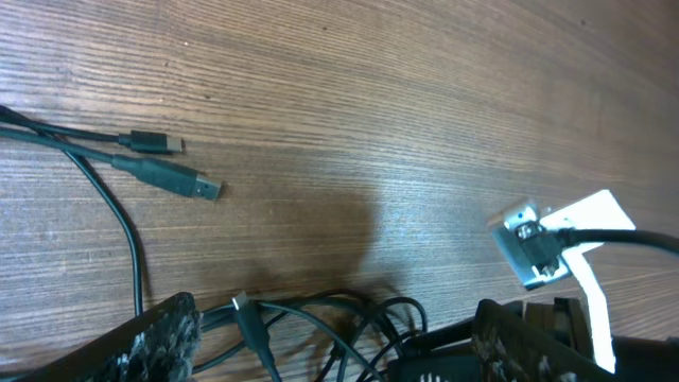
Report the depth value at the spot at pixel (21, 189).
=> Around 14.7 centimeters.
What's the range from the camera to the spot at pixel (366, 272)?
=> Close to 23.5 centimeters.
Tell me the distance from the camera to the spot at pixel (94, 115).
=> Close to 15.9 centimeters.
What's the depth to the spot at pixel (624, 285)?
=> About 42.6 centimeters.
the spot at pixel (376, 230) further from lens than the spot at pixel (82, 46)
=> yes
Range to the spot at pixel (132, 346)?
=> That's 6.7 centimeters.
